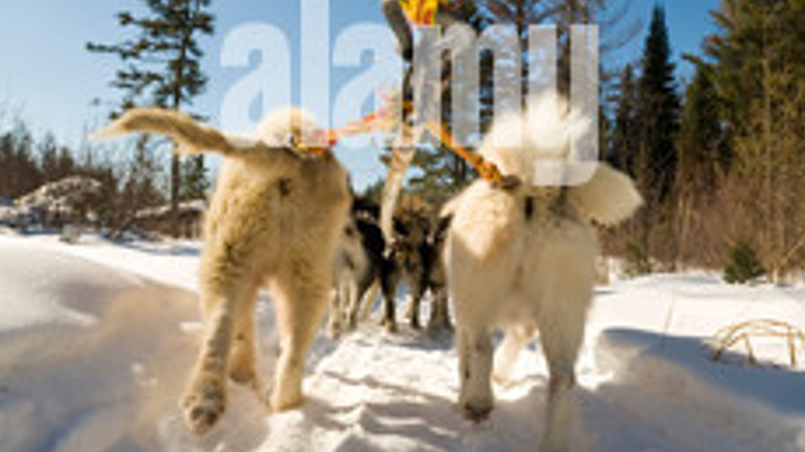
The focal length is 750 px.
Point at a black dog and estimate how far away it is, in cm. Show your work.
Position in the image: (362, 268)
Endpoints: (355, 327), (365, 201)
Size in the image = √((365 - 355)² + (327 - 201)²) = 126 px
Real size ≈ 50.1 cm
Depth = focal length × real size / size in the image = 750 × 50.1 / 126 = 298.2 cm
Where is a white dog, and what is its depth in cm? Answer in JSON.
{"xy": [530, 257], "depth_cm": 148.8}
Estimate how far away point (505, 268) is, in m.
1.494
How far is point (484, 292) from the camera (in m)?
1.511
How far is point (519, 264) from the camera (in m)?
1.496
